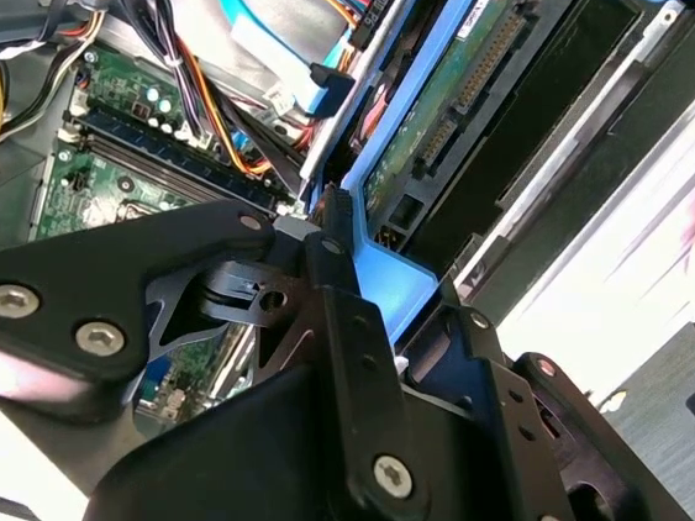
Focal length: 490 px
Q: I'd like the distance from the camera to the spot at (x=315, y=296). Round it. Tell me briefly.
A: Depth: 10 centimetres.
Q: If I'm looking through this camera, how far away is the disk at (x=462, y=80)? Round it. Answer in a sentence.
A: Its depth is about 13 centimetres.
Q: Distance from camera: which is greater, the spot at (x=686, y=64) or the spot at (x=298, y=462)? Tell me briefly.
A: Looks like the spot at (x=686, y=64).
